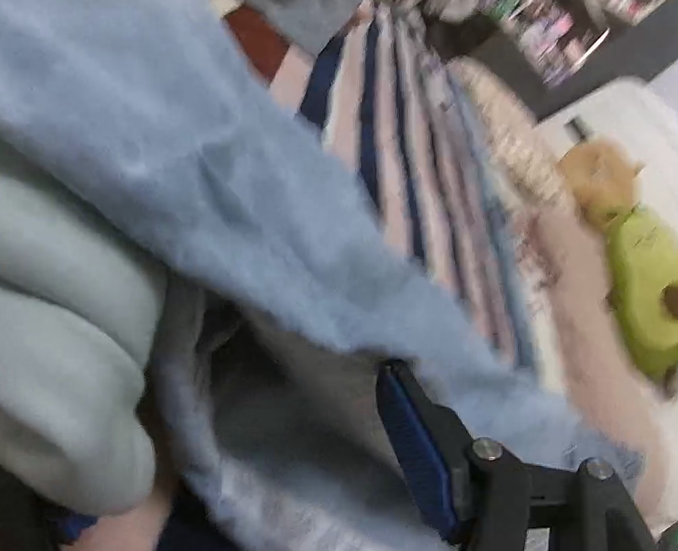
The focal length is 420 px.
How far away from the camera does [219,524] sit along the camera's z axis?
132 mm

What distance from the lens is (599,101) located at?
1.296 metres

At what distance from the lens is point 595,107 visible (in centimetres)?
129.6

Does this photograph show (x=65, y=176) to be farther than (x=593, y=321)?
No

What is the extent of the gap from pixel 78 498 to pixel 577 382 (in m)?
0.663

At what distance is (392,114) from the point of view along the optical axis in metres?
0.544

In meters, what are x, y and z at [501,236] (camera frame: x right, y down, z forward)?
(0.270, -0.061, 0.652)

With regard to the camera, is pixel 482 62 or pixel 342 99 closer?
pixel 342 99

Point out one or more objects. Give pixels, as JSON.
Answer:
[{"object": "avocado plush", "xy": [663, 302]}]

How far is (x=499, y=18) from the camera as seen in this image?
4.274 ft

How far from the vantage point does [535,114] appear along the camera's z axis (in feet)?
4.802

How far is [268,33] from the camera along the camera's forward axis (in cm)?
38.5

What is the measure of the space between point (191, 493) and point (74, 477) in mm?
92

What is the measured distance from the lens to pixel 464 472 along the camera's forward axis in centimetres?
7.5

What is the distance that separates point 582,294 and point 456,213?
0.346 m

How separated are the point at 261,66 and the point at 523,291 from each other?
19.46 inches

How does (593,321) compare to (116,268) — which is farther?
(593,321)

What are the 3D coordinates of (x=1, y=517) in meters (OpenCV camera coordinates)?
(-0.054, 0.043, 0.044)
